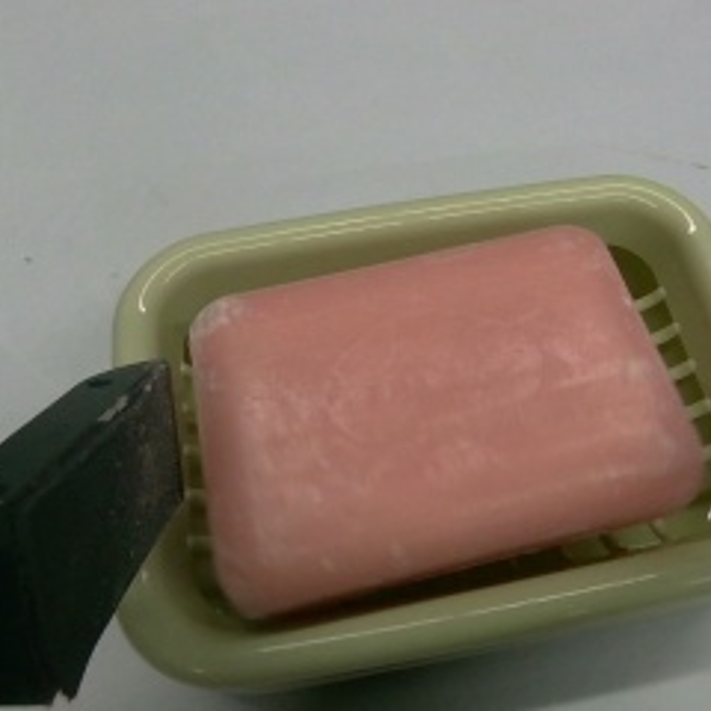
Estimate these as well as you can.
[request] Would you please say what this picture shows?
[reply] The picture shows a pink bar of soap in a light green dish, with a dark gripper finger beside it.
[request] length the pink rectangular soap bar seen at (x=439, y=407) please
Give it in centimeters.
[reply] About 7.5 cm.
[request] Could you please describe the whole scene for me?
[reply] A pink rectangular bar of soap rests in a pale green soap dish with a slatted base, on a plain light grey surface. A dark gripper finger reaches in from the left, close to the end of the soap.
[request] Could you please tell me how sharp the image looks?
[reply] Slightly soft and grainy
